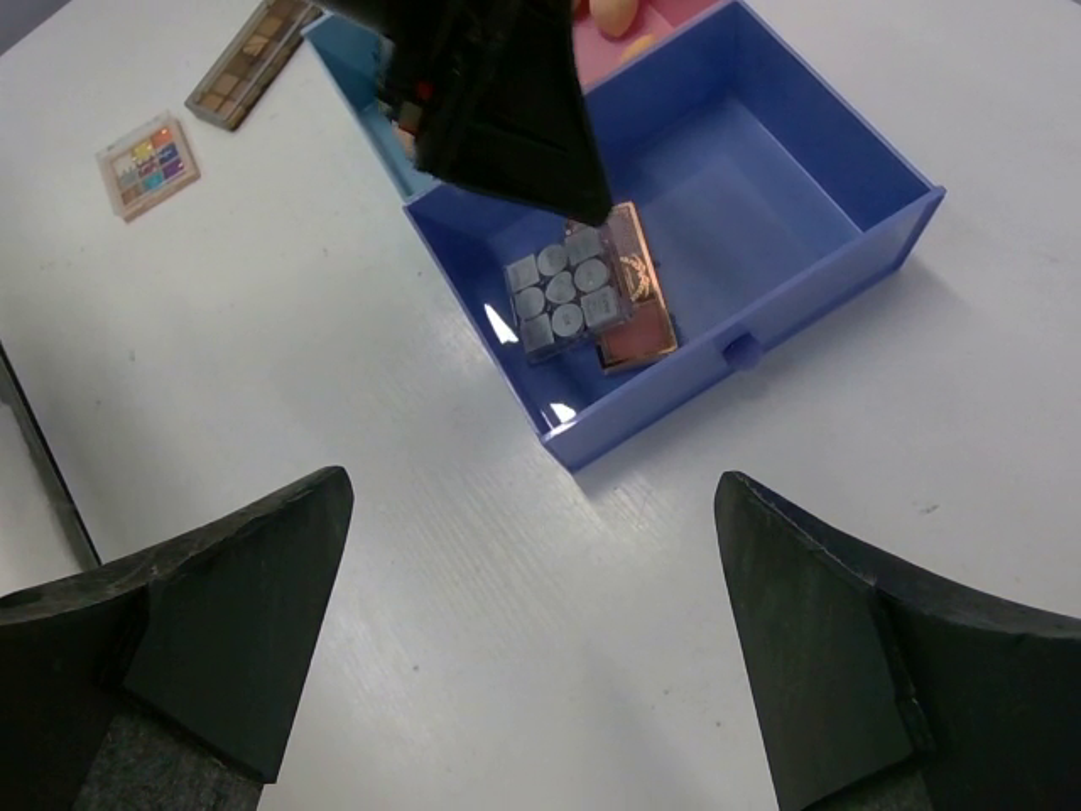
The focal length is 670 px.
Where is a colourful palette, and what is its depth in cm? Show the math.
Location: (147, 164)
Edges: (108, 190), (186, 142)
Span in the image = sqrt((186 - 108)**2 + (190 - 142)**2) = 92 px
True span ~ 7.5 cm
Depth = focal length * true span / span in the image = 670 * 7.5 / 92 = 54.6 cm
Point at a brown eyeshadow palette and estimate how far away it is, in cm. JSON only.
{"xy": [257, 54], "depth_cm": 53.4}
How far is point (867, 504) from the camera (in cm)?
34.1
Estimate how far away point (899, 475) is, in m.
0.34
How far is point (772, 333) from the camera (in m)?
0.35
